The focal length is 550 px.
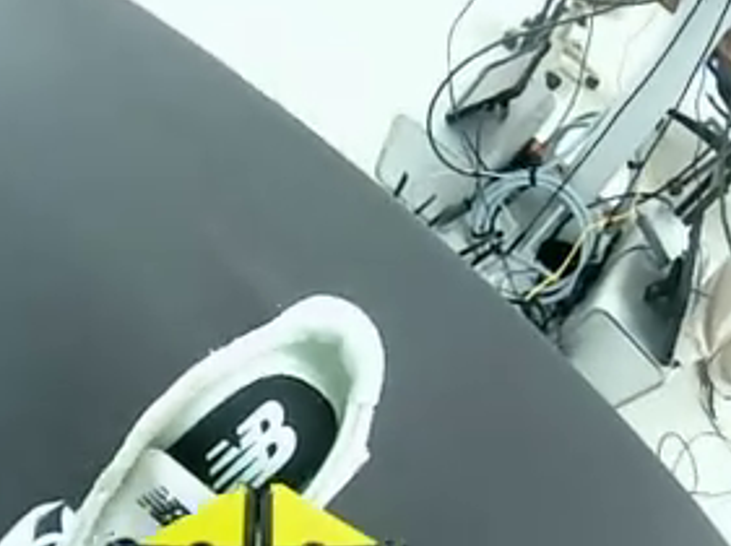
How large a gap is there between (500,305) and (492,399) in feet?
0.230

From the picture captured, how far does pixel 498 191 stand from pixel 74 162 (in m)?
0.913

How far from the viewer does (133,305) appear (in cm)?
30.9

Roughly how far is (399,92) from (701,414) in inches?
52.22

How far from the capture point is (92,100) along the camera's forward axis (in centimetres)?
38.3

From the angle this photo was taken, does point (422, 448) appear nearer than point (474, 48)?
Yes

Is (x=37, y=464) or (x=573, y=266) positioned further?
(x=573, y=266)

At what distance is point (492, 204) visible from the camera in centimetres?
115.5

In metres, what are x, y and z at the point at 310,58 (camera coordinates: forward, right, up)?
(1.636, -0.150, 0.677)

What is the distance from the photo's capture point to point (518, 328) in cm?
37.5

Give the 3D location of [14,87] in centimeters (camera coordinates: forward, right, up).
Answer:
(37.2, -28.5, 16.3)

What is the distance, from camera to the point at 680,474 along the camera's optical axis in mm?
1244

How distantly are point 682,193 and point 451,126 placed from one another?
69.8cm

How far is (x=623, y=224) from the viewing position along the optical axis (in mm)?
1141

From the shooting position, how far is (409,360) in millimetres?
341

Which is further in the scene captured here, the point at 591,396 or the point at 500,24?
the point at 500,24

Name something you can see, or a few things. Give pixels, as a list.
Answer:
- shoe (191, 492)

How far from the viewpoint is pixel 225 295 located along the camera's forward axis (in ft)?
1.080
